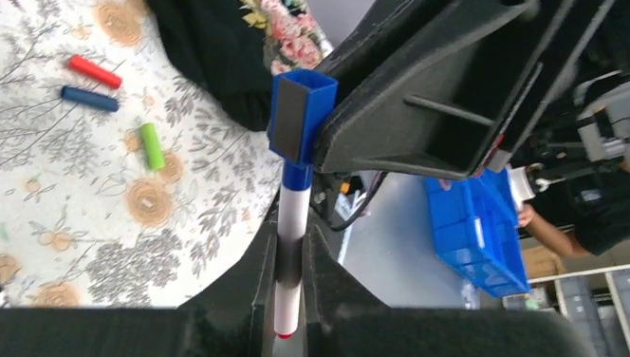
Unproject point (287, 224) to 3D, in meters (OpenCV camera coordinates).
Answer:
(-0.008, 0.014, 0.122)

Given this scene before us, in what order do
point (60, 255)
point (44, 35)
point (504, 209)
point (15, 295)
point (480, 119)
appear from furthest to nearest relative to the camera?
point (504, 209) > point (44, 35) > point (60, 255) > point (15, 295) > point (480, 119)

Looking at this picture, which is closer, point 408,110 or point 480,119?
point 408,110

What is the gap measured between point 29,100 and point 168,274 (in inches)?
6.53

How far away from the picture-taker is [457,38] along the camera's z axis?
0.121m

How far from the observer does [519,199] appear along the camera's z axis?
54.40 inches

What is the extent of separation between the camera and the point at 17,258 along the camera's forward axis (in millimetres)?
245

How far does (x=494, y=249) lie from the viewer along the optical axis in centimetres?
97.2

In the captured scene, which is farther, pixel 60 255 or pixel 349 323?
pixel 60 255

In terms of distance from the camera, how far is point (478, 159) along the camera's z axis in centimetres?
15.7

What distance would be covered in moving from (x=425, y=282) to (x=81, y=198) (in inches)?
23.18

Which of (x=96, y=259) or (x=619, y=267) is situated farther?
(x=619, y=267)

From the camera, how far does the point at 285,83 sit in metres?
0.104

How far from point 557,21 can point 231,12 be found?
37.6 cm

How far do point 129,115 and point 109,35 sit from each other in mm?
77

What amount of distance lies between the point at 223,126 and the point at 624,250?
15.892ft

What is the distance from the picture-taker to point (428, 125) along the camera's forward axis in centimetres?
14.5

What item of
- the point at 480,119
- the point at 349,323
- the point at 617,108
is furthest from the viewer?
the point at 617,108

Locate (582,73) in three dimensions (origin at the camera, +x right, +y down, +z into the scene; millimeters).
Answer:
(142, -56, 222)

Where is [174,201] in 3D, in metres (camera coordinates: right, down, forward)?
(-0.124, 0.020, 0.354)

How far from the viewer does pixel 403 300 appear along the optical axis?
63.5 cm

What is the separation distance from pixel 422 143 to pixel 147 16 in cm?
35.4

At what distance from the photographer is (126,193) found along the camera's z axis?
319 mm
